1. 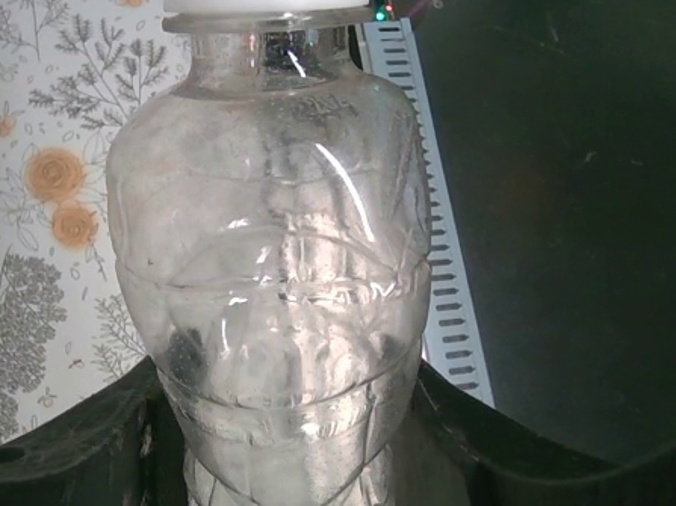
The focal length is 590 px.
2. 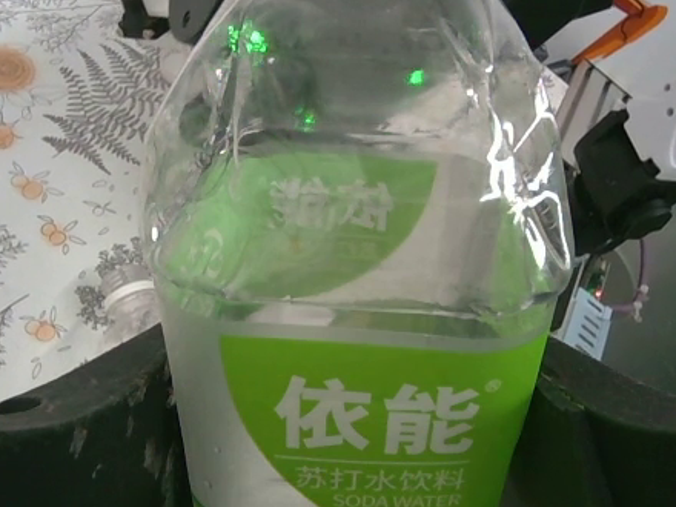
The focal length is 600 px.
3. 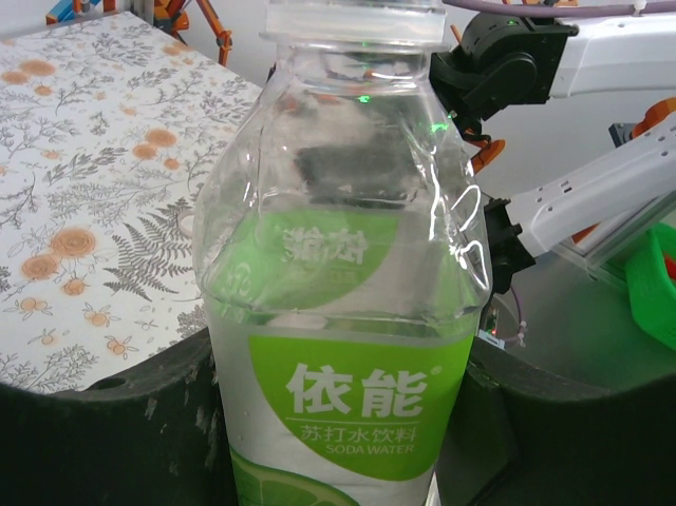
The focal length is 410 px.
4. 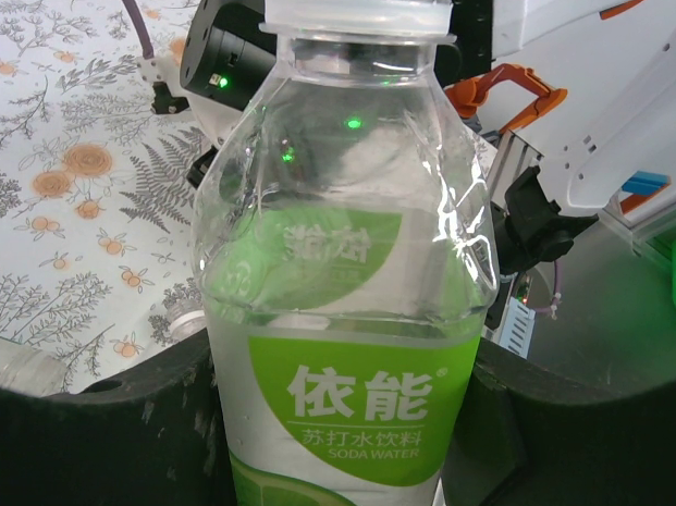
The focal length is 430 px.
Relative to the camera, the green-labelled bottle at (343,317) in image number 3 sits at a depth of 0.07 meters.
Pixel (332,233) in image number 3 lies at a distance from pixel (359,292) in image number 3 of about 0.01 meters.
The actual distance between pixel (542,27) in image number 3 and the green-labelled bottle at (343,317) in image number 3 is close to 0.34 meters.
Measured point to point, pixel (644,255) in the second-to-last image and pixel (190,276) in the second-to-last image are 0.75 meters apart.
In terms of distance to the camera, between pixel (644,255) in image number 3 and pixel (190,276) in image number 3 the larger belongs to pixel (644,255) in image number 3.
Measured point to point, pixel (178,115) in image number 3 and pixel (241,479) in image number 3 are 0.64 meters apart.
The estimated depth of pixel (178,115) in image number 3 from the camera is 0.63 meters.
